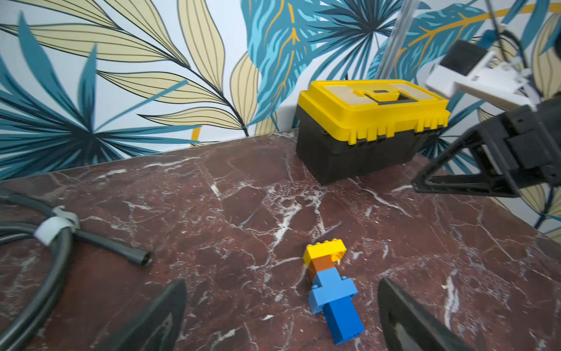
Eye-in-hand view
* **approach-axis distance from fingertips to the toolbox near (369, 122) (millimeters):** 315
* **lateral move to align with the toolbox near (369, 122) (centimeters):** right by 17
